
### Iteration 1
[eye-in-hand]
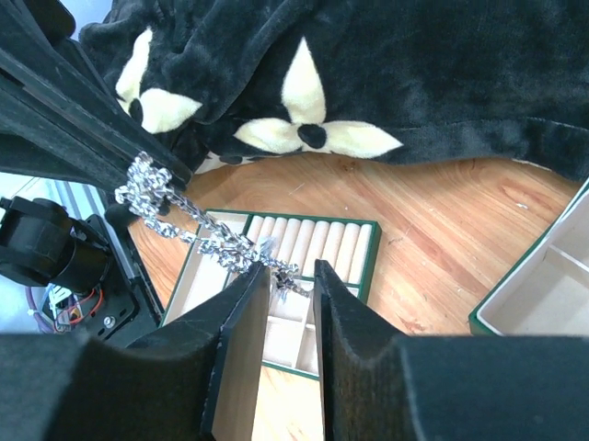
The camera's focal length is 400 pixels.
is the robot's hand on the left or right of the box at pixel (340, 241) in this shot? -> left
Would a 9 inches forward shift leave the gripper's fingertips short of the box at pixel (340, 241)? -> no

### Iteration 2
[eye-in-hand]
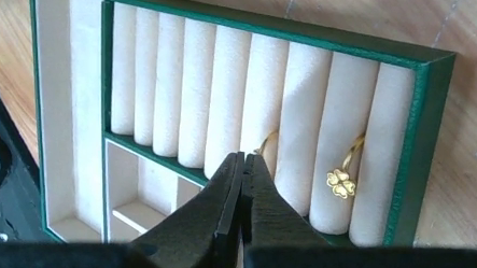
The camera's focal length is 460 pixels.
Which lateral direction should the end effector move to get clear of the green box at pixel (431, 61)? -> left
